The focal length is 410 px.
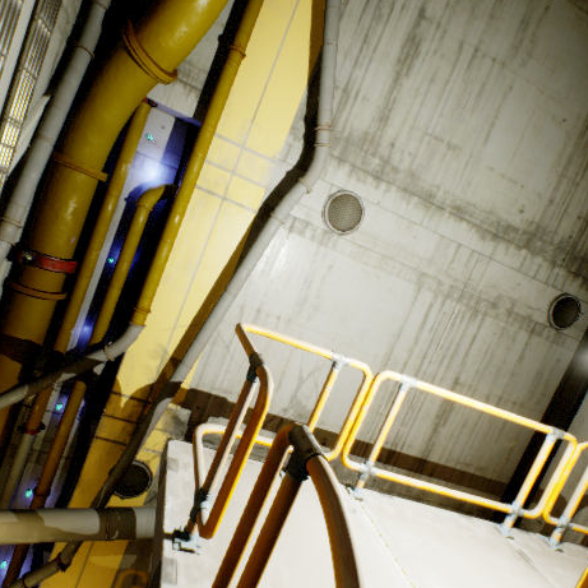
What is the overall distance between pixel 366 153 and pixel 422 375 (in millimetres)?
4738

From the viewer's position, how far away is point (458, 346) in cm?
910

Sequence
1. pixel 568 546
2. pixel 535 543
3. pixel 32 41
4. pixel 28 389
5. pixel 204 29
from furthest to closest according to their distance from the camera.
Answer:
pixel 28 389 → pixel 204 29 → pixel 568 546 → pixel 535 543 → pixel 32 41

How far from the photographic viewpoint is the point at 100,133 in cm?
625

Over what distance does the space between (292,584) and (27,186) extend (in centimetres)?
572

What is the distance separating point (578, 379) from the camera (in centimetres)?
986

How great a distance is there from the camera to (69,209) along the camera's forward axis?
6347 mm

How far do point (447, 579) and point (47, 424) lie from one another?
7228mm

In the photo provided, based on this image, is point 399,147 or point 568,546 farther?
point 399,147

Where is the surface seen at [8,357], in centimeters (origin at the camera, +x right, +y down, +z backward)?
(-481, 107, -643)

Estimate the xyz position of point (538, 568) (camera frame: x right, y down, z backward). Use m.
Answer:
(2.51, 2.84, -4.41)

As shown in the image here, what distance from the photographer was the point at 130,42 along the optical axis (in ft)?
18.4

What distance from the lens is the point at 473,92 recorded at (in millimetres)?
8151

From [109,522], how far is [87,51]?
7.40 metres

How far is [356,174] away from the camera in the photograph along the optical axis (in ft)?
25.6

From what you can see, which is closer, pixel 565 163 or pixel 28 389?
pixel 28 389

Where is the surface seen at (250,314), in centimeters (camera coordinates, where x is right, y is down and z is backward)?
(-86, 39, -772)

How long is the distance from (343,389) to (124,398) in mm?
4354

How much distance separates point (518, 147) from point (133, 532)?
1015cm

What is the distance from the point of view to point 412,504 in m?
4.60

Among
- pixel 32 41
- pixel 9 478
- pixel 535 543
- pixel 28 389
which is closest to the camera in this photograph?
pixel 32 41

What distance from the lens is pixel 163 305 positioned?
7.25m

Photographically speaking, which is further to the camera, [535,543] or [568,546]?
[568,546]
